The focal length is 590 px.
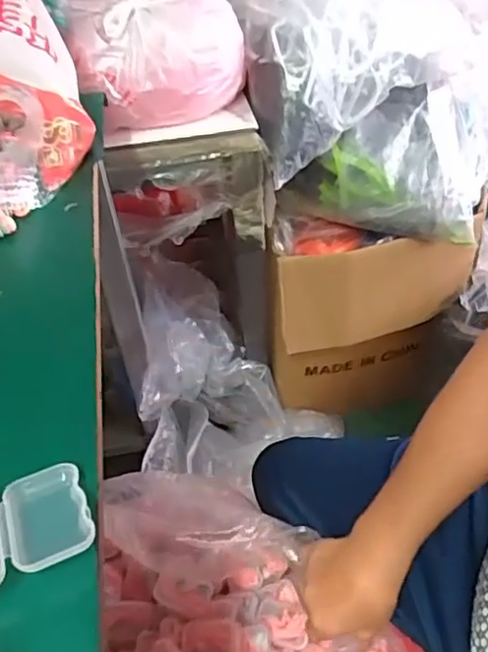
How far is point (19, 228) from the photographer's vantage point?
0.47 metres

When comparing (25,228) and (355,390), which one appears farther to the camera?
(355,390)

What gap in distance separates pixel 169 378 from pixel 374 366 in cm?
41.0

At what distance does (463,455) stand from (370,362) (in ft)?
2.29

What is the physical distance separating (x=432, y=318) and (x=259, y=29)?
560mm

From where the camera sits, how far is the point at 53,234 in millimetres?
489

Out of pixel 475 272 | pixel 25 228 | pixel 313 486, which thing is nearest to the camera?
pixel 25 228

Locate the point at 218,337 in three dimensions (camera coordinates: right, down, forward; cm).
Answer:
(-4.3, 2.0, 100.8)

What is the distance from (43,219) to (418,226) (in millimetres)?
575

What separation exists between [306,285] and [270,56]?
1.082 feet

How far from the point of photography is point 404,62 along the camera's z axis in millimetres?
758

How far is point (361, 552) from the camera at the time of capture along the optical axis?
0.45 m

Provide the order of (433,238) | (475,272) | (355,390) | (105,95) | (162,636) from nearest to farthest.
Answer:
(162,636), (105,95), (433,238), (475,272), (355,390)

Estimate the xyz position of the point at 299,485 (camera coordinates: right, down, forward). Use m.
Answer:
(0.059, 0.169, 0.615)

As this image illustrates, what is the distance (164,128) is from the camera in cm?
73.0

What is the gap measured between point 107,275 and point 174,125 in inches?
8.90

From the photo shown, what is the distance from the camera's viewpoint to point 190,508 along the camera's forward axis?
0.56 metres

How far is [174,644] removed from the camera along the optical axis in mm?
538

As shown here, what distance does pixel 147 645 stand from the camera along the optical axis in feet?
1.82

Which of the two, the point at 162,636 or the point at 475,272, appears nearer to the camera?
the point at 162,636

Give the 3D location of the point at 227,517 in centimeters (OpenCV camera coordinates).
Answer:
(-1.5, 18.1, 54.8)

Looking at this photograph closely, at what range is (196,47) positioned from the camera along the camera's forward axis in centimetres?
67.7

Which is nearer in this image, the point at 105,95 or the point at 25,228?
the point at 25,228
